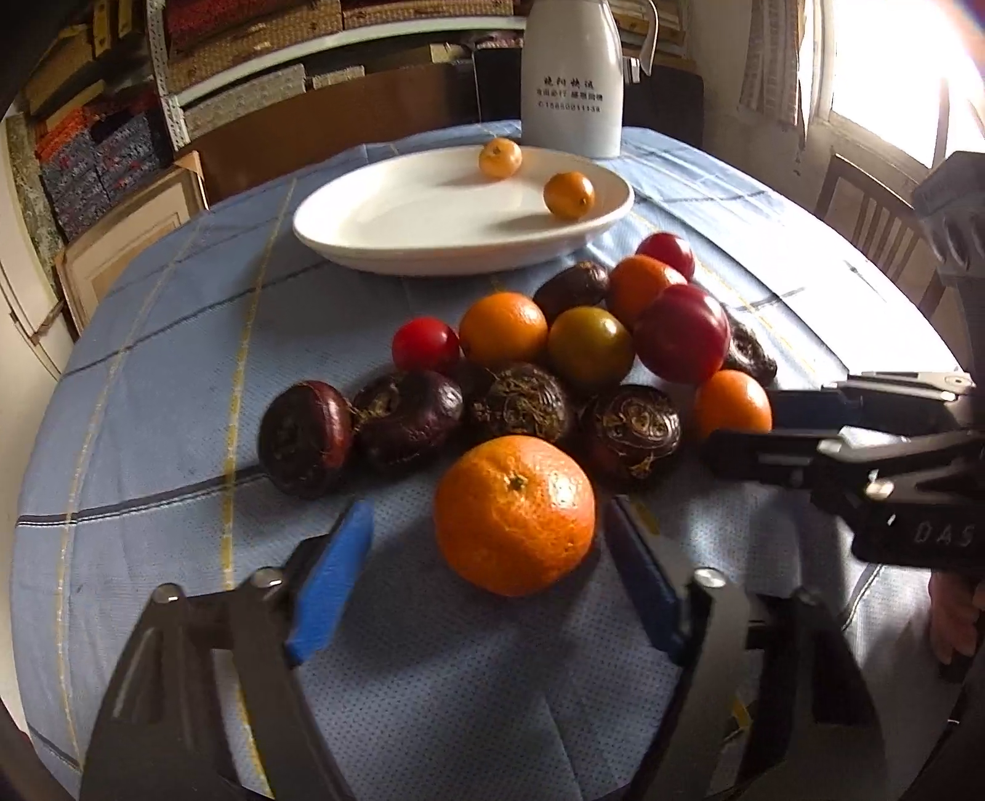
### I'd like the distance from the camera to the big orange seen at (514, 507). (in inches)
3.5

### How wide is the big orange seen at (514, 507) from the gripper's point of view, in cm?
4.5

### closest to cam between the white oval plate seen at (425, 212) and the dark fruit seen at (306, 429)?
dark fruit

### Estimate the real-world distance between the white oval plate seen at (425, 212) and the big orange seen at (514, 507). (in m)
0.266

